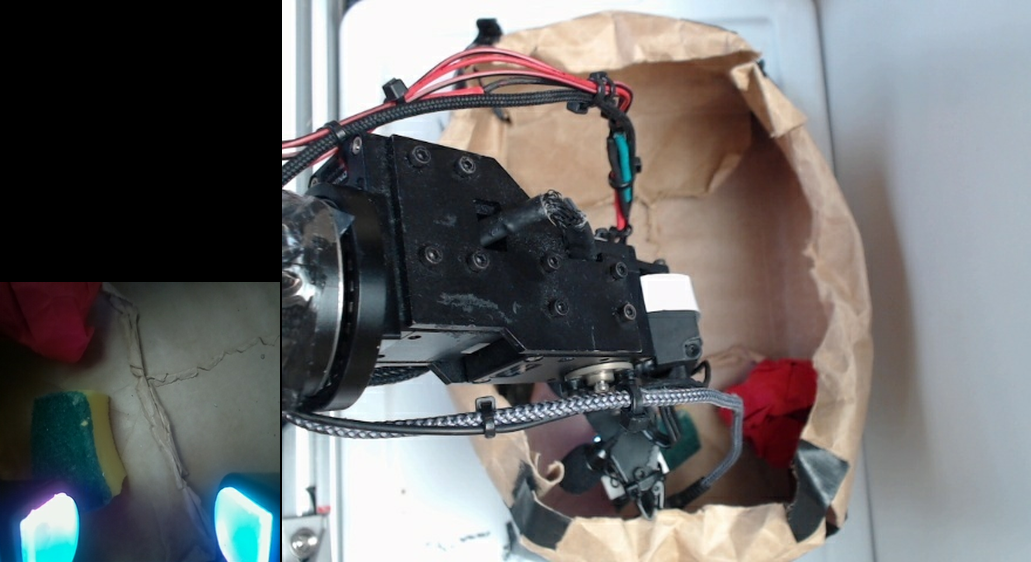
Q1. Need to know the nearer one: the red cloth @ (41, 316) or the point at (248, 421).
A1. the red cloth @ (41, 316)

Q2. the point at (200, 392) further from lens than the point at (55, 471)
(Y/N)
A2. Y

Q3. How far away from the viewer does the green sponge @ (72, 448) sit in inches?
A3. 3.1 inches

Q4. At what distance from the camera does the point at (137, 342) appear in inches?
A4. 4.0 inches

